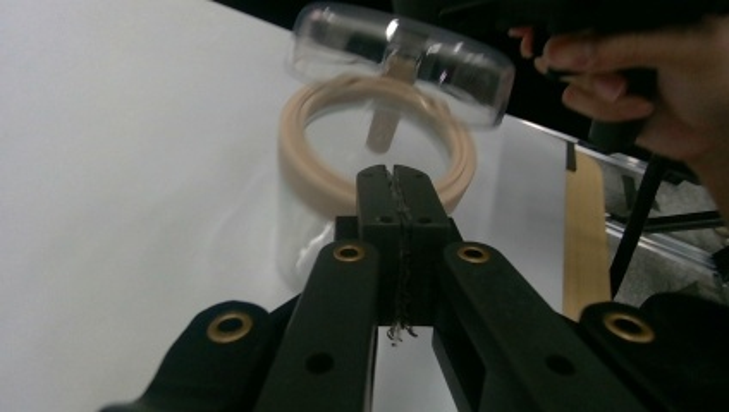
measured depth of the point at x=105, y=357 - 16.3 cm
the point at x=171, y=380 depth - 5.1 cm
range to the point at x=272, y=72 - 31.5 cm
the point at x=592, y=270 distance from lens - 26.9 cm
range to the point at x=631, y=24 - 14.0 cm
